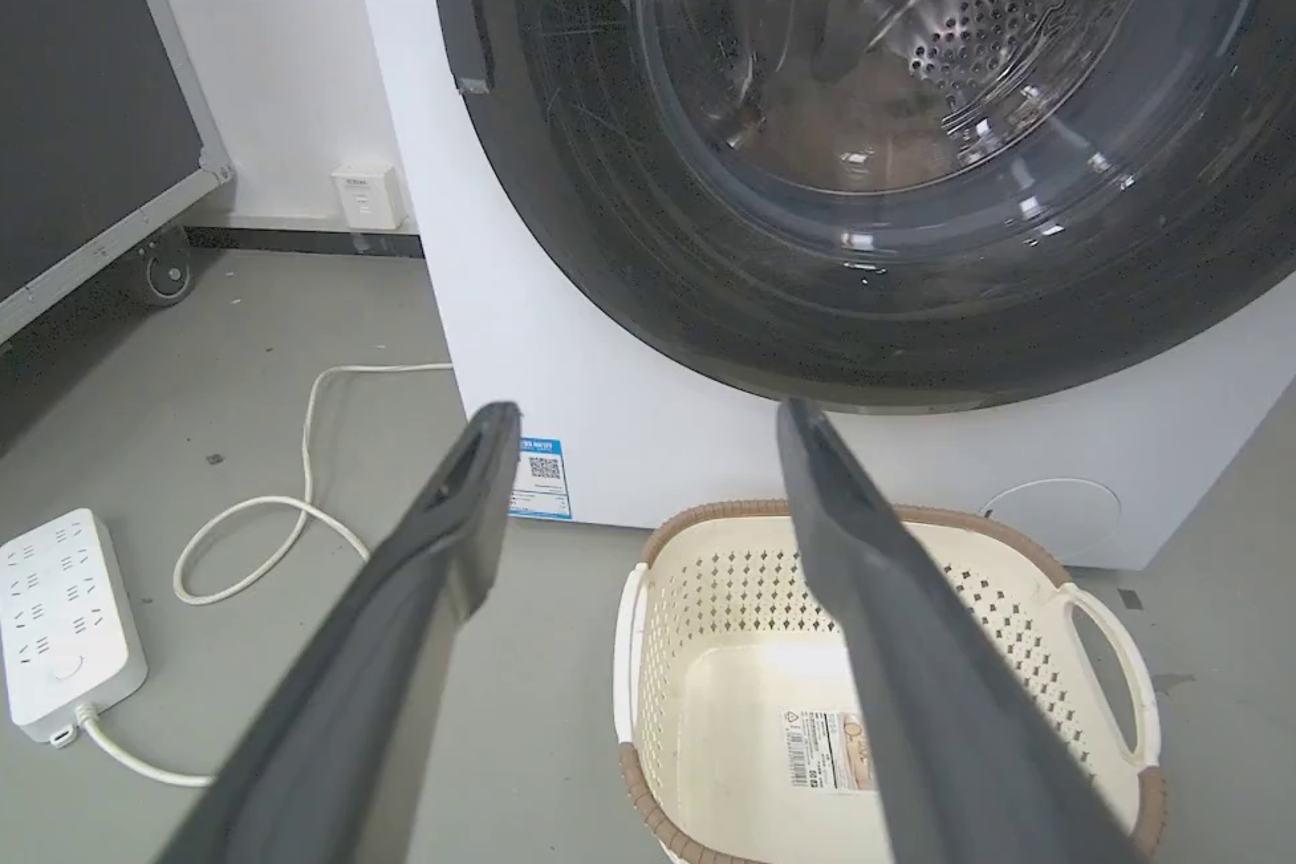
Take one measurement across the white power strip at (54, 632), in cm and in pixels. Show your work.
Real size ≈ 10.7 cm
Opposite edges: (3, 647), (130, 611)
Size in pixels = √((130 - 3)² + (647 - 611)²) = 132 px
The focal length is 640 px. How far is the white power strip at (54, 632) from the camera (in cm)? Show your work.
Distance from the camera = focal length · real size / size in pixels = 640 · 10.7 / 132 = 51.9 cm
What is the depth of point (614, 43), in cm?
34.5
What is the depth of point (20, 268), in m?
0.689
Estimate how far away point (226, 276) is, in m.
1.023
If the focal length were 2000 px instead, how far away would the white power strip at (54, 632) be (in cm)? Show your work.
Distance from the camera = focal length · real size / size in pixels = 2000 · 10.7 / 132 = 162.1 cm
